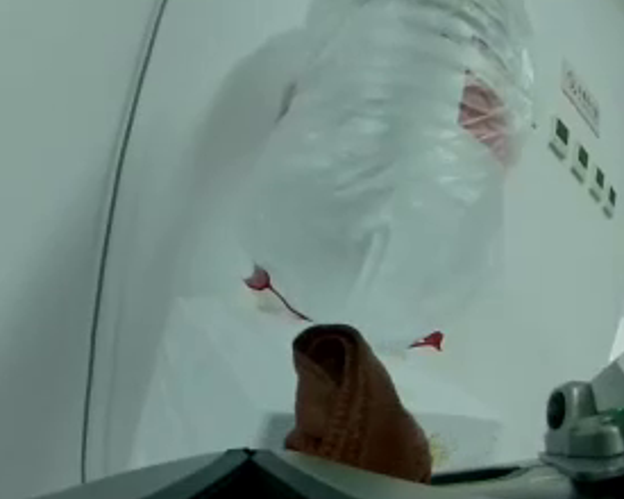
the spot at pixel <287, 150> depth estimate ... 28.9 cm
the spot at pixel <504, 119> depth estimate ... 29.7 cm
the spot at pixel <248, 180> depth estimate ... 44.6 cm
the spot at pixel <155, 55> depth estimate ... 38.3 cm
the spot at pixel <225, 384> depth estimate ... 20.2 cm
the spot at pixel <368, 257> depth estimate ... 26.4 cm
